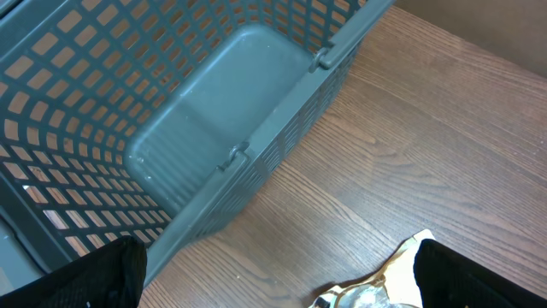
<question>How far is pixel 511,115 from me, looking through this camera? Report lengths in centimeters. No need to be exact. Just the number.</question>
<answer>46</answer>
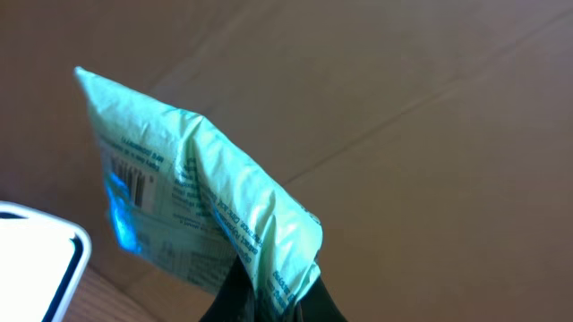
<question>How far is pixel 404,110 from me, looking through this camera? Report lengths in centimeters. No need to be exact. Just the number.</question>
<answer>24</answer>
